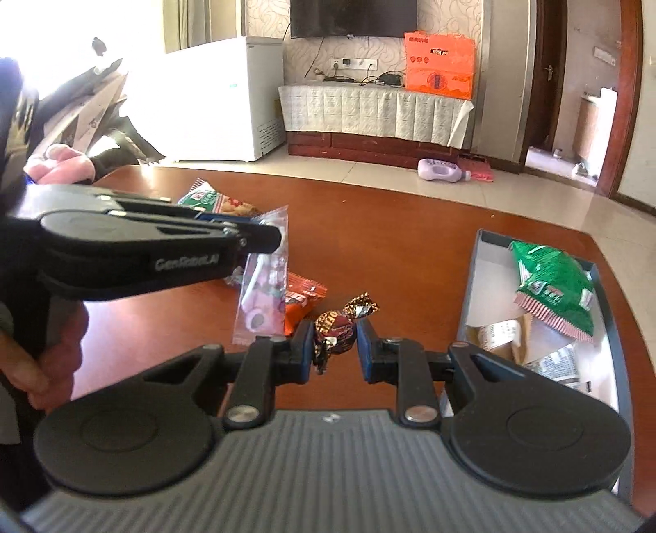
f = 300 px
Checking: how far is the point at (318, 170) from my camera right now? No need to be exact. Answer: 6 feet
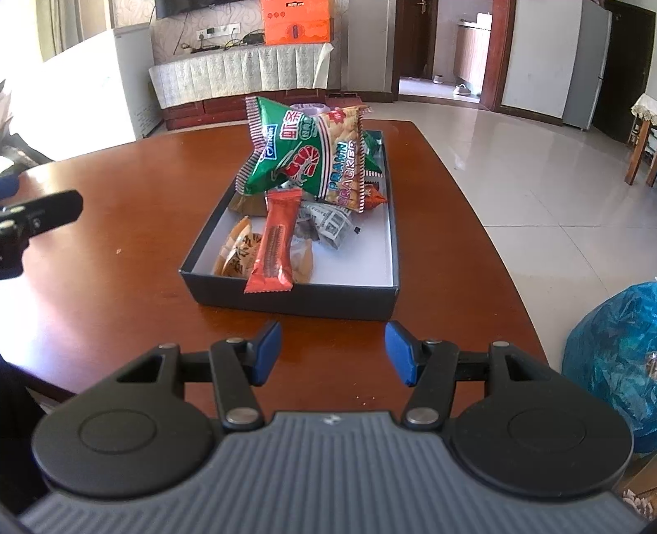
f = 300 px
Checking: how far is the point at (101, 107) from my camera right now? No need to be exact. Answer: 5 feet
